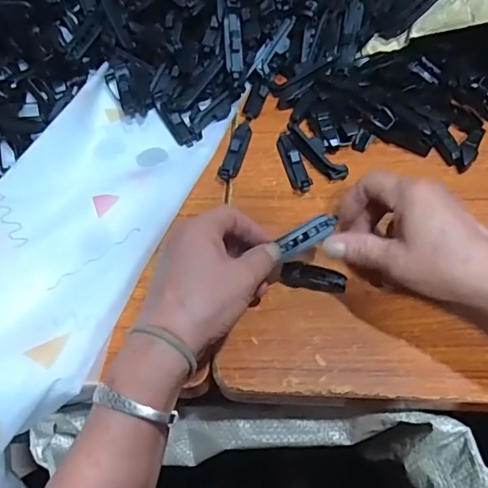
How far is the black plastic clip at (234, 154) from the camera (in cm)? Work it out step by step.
Edge pixels: (247, 120), (224, 181)
True span ~ 6.3 cm
Span in pixels = sqrt((247 - 224)**2 + (181 - 120)**2) = 65 px
Focal length ~ 500 px
Depth = focal length * true span / span in pixels = 500 * 6.3 / 65 = 48.5 cm
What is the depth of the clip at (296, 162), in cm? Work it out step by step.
Edge pixels: (280, 133), (305, 192)
True span ~ 6.1 cm
Span in pixels = sqrt((305 - 280)**2 + (192 - 133)**2) = 64 px
Depth = focal length * true span / span in pixels = 500 * 6.1 / 64 = 47.7 cm
